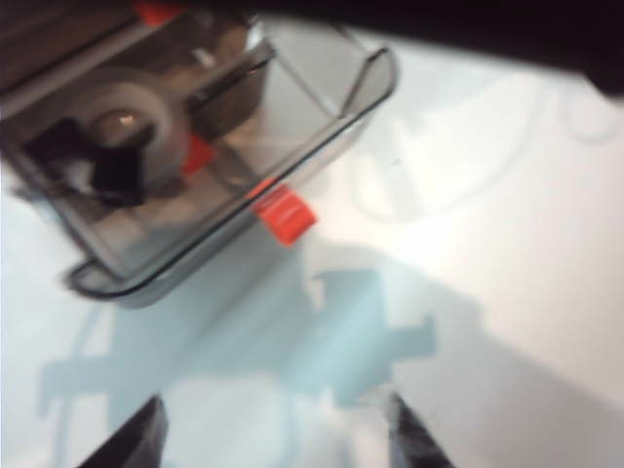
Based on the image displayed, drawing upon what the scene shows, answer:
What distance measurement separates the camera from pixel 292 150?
0.835 ft

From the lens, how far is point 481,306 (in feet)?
0.83

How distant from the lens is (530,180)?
0.933ft

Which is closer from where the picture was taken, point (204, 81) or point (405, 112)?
point (204, 81)

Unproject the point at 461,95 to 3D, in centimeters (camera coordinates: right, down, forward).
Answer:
(9.2, -9.2, 29.0)

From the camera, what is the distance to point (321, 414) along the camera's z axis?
0.22m

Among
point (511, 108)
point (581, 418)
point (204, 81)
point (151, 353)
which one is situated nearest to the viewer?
point (204, 81)

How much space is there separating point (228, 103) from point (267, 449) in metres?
0.17

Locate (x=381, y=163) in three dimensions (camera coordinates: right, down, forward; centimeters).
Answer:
(3.7, -4.3, 26.5)

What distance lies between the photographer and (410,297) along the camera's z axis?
246mm

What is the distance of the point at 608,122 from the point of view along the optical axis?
31.2 cm

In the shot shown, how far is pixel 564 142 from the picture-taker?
298 millimetres

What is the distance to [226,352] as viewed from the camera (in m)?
0.22

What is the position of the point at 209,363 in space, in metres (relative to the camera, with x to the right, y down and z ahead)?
(-0.054, 0.062, 0.215)

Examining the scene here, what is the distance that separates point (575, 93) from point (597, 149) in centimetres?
4.4

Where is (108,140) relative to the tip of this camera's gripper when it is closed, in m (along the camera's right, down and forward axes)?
(-0.068, -0.073, 0.068)

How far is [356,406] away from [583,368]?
139 mm

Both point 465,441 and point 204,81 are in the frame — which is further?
point 465,441

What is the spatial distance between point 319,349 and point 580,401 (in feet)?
0.51

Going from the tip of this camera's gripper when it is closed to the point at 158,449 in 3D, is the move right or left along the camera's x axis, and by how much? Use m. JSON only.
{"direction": "left", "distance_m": 0.024}

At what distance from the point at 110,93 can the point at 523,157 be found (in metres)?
0.24

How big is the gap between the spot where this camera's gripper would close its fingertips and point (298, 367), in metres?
0.13

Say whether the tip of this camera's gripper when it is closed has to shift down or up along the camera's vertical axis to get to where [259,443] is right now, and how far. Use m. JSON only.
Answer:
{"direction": "down", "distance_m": 0.060}

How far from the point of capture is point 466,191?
0.27 metres

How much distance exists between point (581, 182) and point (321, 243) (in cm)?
18.3

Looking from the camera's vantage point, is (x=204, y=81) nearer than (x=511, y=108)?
Yes

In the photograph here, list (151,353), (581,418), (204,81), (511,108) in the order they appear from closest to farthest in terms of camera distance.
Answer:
(204,81) → (151,353) → (581,418) → (511,108)
